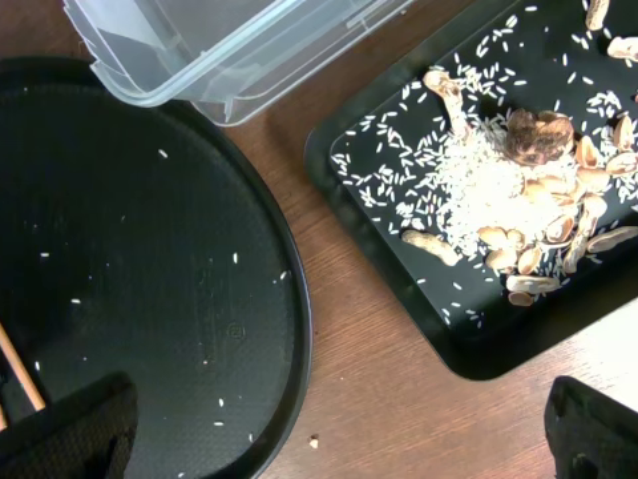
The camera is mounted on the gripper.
> I want to know how far the spot at (588,337) is from the spot at (492,132). I need it in inches. Digits only.
6.0
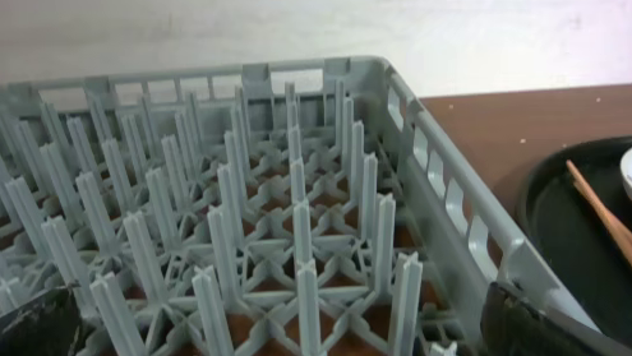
> I want to know how far the spot at (367,130) is from the spot at (561,149). I need it in inches. Digits only.
8.0
